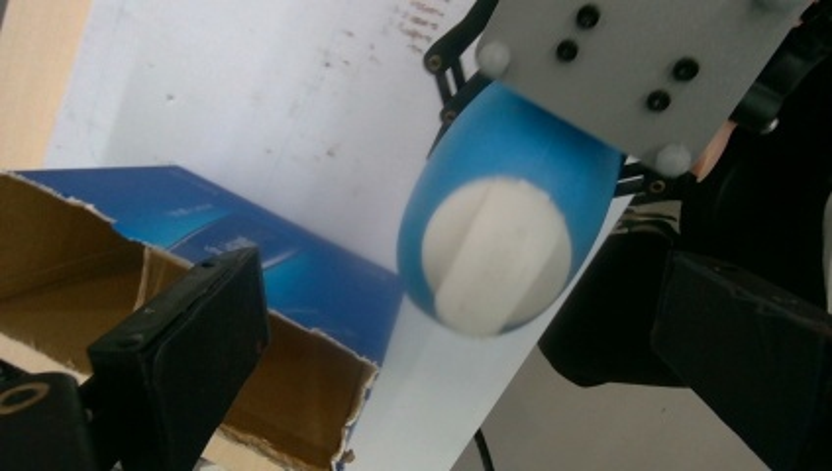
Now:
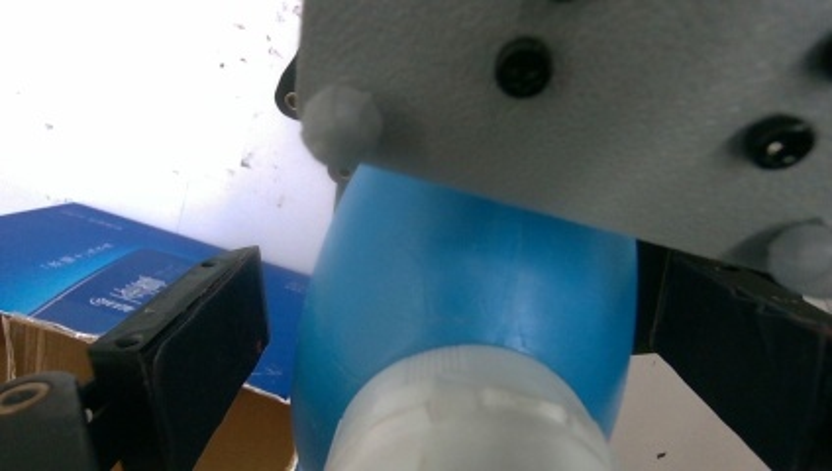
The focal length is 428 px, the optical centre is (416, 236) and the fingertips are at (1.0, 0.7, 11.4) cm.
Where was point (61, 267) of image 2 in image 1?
[180, 217]
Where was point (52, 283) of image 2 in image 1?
[176, 228]
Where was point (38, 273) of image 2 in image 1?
[164, 219]
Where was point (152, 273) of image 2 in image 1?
[247, 235]
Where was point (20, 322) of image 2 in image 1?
[157, 255]
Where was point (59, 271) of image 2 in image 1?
[179, 220]
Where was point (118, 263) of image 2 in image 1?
[220, 222]
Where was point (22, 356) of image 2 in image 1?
[151, 283]
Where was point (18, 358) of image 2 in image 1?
[148, 283]
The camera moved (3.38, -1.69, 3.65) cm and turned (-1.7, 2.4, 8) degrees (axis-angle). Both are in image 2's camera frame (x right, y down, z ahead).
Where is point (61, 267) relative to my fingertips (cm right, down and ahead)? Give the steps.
Match in image 1: (180, 217)
Lens distortion: small
With the camera's turn undone = (180, 217) rotated by (1.7, -2.4, -8) degrees = (155, 239)
Disparity in x = 155 - 61 = 94 px
Pixels from centre = 155 - 416 = -261 px
Depth = (focal length × move right - pixels from centre × move ahead) / disparity = (428 × 3.38 - (-261) × 3.65) / 94 = (1446.64 - (-952.65)) / 94 = 2399.29 / 94 = 25.5 cm
Right of the camera ≈ -21.4 cm
Down from the camera ≈ 1.9 cm
From the fingertips = (right, down, depth) - fingertips = (-21.4, 1.9, 25.5) - (1.0, 0.7, 11.4) = (-22.4, 1.2, 14.1) cm
Between the fingers? no
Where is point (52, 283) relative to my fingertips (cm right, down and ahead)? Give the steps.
Match in image 1: (176, 228)
Lens distortion: small
With the camera's turn undone = (176, 228) rotated by (1.7, -2.4, -8) degrees = (152, 251)
Disparity in x = 152 - 52 = 100 px
Pixels from centre = 152 - 416 = -264 px
Depth = (focal length × move right - pixels from centre × move ahead) / disparity = (428 × 3.38 - (-264) × 3.65) / 100 = (1446.64 - (-963.6)) / 100 = 2410.24 / 100 = 24.1 cm
Right of the camera ≈ -20.8 cm
Down from the camera ≈ 2.7 cm
From the fingertips = (right, down, depth) - fingertips = (-20.8, 2.7, 24.1) - (1.0, 0.7, 11.4) = (-21.8, 2.0, 12.7) cm
Between the fingers? no
